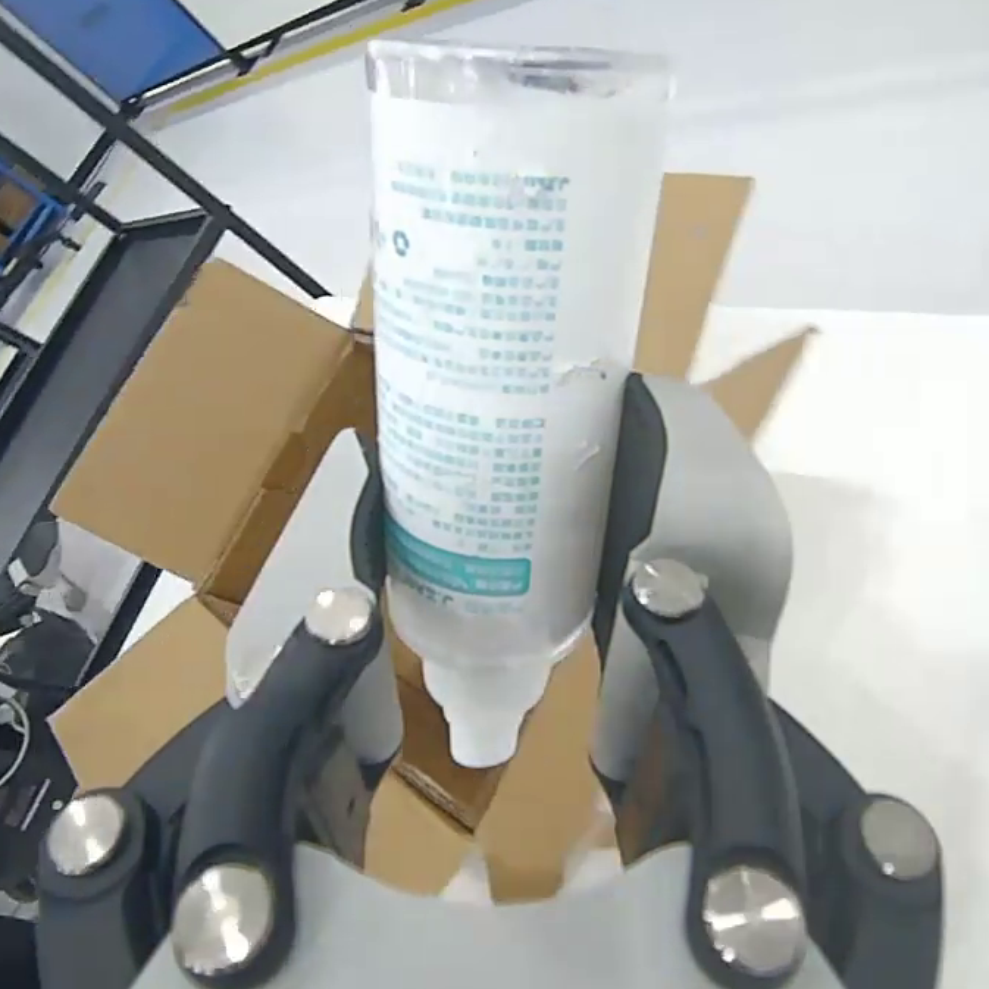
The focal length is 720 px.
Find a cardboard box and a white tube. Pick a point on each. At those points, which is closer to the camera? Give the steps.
Cardboard box: at (194, 470), depth ~ 53.1 cm
White tube: at (515, 163), depth ~ 8.1 cm
Depths: 8.1 < 53.1
Answer: white tube
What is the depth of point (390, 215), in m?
0.091
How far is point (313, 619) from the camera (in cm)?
8.3
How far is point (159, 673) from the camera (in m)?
0.471
